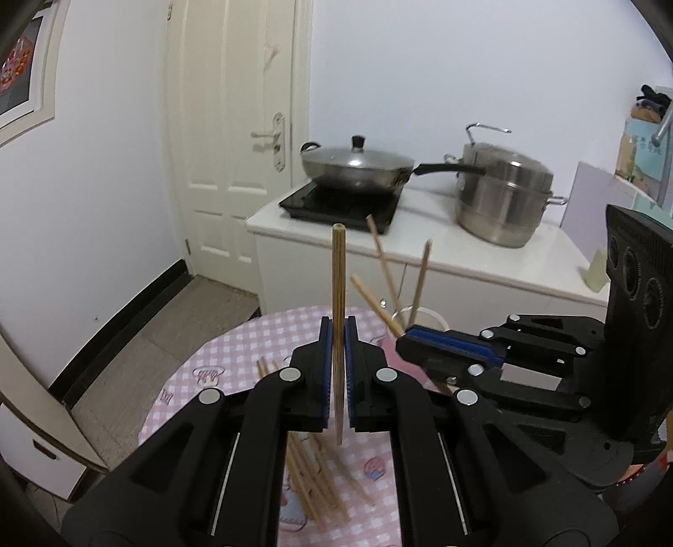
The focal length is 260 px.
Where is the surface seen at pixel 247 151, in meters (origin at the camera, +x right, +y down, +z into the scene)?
(-0.415, -0.494, 1.066)

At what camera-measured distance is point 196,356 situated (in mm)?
368

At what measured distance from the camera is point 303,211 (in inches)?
24.17

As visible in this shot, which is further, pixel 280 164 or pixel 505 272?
pixel 280 164

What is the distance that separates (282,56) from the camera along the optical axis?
0.79 meters

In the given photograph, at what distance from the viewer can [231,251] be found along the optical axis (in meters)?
1.43

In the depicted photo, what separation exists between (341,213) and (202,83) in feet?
3.50

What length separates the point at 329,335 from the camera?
0.11 meters

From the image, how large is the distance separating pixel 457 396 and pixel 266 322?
42.3 centimetres

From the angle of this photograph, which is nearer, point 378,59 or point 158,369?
point 378,59

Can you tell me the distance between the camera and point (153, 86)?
37.78 inches

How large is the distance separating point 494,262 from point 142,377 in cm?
153.8

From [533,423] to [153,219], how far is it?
5.792ft

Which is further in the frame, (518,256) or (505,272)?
(518,256)

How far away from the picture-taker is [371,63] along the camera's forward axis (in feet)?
2.40

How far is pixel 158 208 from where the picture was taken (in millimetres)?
1322

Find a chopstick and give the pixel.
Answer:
(338,274)

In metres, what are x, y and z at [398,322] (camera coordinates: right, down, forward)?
(0.081, 0.084, 0.335)
